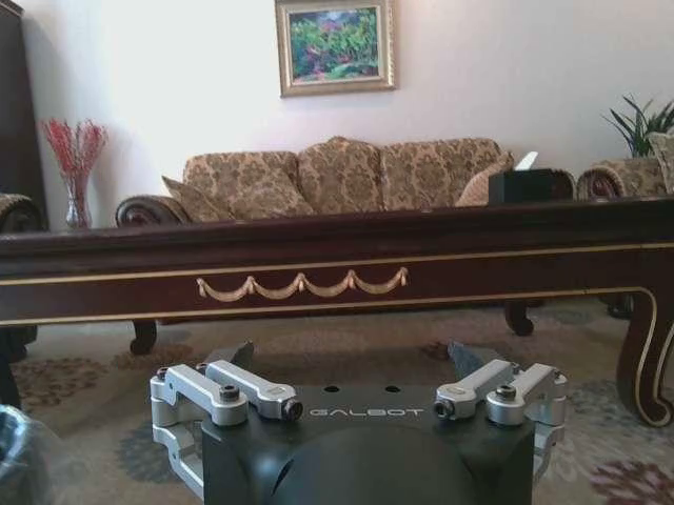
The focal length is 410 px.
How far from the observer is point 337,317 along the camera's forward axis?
6.768ft

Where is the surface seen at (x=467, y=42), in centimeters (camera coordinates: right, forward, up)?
(92.9, 281.5, 146.3)

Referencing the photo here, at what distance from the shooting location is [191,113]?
293.0 cm

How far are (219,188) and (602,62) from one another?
2.72 metres

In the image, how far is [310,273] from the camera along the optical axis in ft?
2.93

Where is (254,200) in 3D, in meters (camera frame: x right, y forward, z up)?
(-0.457, 2.446, 0.325)

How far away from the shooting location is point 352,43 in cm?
283.6

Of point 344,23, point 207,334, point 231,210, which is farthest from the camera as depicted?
point 344,23

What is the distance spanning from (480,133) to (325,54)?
1.21m

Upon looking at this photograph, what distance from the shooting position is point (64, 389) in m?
1.33

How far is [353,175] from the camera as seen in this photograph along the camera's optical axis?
2.63 m

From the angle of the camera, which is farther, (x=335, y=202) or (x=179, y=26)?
(x=179, y=26)

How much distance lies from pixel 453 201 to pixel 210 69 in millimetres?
1914

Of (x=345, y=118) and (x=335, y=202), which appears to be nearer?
(x=335, y=202)

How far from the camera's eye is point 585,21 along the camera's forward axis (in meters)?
2.77

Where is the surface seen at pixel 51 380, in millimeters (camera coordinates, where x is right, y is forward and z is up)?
(-972, 1418, -434)

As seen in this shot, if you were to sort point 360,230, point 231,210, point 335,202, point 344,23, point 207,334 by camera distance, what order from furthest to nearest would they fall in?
point 344,23 → point 335,202 → point 231,210 → point 207,334 → point 360,230

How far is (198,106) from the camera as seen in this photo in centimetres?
292.4

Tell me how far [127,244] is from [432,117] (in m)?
2.48

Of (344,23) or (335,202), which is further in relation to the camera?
(344,23)

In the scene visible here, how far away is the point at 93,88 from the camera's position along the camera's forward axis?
2934 mm

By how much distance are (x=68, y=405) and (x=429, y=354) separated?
3.768 feet

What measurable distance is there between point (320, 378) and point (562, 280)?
2.490 feet
